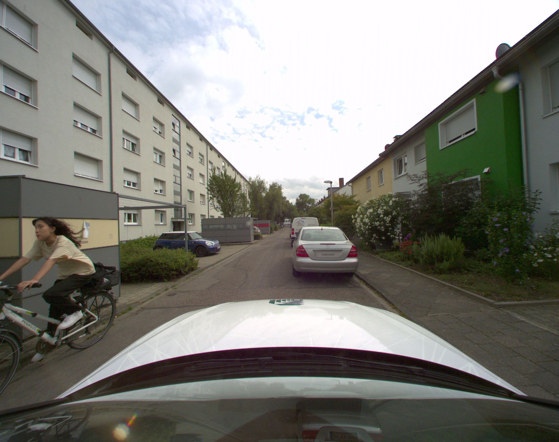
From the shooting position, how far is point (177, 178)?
2339 cm

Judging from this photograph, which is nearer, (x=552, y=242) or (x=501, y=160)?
(x=552, y=242)

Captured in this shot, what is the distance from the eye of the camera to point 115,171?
14.5 m

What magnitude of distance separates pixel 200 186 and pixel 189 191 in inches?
118

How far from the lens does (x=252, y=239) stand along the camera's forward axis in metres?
19.9

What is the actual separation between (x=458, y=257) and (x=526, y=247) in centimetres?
158

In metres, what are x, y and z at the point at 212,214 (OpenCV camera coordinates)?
(-10.92, -0.77, 32.36)

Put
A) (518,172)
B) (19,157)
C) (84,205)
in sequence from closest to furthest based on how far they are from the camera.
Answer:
(84,205) < (518,172) < (19,157)

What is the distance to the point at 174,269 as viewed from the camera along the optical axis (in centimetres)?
631

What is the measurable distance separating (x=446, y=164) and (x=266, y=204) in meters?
42.4

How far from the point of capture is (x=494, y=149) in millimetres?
6652

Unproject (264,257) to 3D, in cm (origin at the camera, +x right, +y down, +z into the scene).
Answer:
(-89, 174, 980)

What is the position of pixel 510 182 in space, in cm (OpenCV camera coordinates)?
(689, -111, 635)

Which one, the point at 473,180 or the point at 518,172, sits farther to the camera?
the point at 473,180

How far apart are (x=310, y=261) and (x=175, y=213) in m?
22.3

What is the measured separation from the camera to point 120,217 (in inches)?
178

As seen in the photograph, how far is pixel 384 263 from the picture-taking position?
7.20m

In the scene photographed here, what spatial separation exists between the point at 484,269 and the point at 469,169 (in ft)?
14.1

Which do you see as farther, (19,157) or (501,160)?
(19,157)

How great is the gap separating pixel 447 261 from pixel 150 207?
9.33 m

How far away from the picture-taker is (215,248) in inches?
468

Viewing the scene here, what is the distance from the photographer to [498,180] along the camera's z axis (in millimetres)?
6572

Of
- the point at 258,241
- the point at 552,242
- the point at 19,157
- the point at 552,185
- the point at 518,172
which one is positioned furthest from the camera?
the point at 258,241
